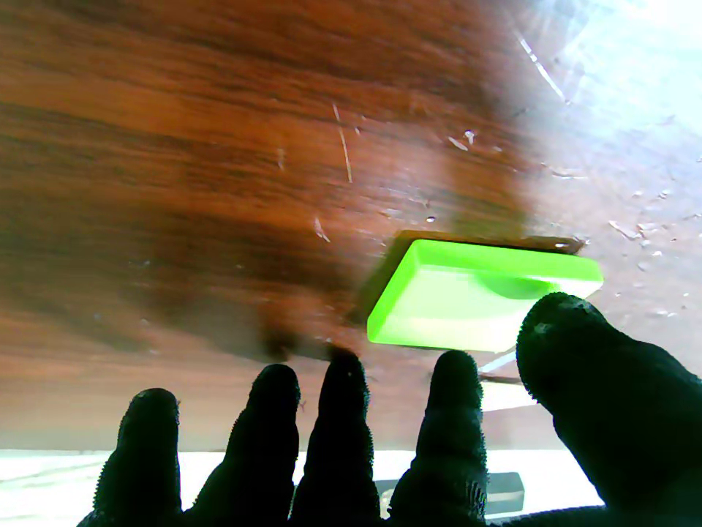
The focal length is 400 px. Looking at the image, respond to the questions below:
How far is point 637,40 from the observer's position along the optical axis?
0.061 metres

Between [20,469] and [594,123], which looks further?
[20,469]

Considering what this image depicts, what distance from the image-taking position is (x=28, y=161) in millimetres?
70

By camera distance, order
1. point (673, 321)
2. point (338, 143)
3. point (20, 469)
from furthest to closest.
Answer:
1. point (20, 469)
2. point (673, 321)
3. point (338, 143)

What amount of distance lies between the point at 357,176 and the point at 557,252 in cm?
6.1

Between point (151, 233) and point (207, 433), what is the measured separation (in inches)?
11.65

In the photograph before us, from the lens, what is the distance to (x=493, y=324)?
0.117 meters

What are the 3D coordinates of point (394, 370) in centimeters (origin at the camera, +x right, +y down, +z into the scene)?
(2.1, 5.3, 19.9)

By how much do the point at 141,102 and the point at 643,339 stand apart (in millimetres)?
204

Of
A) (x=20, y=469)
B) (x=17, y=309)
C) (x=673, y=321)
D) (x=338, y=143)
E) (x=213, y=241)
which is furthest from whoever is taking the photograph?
(x=20, y=469)

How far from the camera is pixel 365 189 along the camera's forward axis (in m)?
0.084

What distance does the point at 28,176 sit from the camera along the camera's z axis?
0.239 ft

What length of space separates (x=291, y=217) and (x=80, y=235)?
0.051 meters

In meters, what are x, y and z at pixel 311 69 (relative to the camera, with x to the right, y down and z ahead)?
(-0.006, -0.029, 0.060)

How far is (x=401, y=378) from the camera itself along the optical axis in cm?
21.0

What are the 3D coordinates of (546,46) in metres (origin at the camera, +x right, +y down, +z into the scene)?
(0.028, -0.032, 0.060)

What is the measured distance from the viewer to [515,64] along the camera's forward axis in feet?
0.205

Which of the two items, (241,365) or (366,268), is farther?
(241,365)

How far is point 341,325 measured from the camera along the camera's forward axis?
146 mm

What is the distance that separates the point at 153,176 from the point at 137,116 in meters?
0.014

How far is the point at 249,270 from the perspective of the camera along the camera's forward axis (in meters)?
0.109

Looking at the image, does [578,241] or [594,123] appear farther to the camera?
[578,241]
